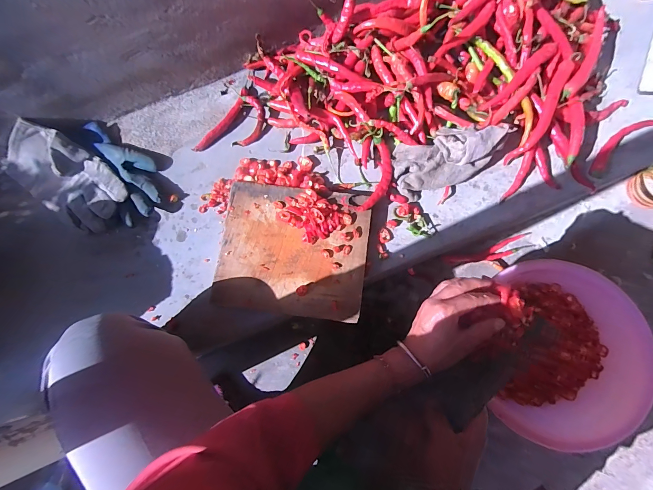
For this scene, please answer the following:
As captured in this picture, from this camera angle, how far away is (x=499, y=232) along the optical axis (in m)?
0.789

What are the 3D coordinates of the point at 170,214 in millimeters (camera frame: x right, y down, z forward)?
(-277, -55, 570)

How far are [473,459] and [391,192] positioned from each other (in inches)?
15.24

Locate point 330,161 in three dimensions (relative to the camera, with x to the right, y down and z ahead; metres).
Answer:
(0.007, -0.150, 0.575)

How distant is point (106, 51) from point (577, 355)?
102.0 cm

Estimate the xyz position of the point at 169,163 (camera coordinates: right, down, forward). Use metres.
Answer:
(-0.290, -0.150, 0.593)

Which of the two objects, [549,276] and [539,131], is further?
[549,276]

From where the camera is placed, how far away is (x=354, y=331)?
2.469 ft

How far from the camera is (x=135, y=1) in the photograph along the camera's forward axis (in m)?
0.462

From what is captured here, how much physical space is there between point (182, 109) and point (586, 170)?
2.444 feet

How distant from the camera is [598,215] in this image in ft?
2.550

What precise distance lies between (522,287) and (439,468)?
0.474 meters

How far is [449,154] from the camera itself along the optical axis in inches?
21.29

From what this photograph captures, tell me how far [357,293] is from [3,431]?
52.2 centimetres

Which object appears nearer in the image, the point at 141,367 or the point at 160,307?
the point at 141,367

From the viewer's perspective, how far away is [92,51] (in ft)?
1.672

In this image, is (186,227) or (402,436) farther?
(186,227)

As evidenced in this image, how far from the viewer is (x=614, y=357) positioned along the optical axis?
0.640m

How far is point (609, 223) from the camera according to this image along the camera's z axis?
2.531 ft

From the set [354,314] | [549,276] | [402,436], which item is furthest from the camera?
[549,276]

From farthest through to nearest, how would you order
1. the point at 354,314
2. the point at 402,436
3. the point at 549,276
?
the point at 549,276, the point at 354,314, the point at 402,436

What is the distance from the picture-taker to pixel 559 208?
78.6 cm

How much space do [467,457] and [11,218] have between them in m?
0.824
